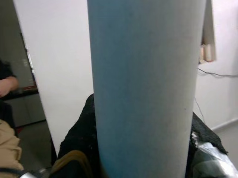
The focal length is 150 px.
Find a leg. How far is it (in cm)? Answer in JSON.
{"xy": [144, 89], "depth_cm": 5.1}
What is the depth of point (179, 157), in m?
0.057
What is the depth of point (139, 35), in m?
0.047
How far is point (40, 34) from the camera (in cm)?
77.5
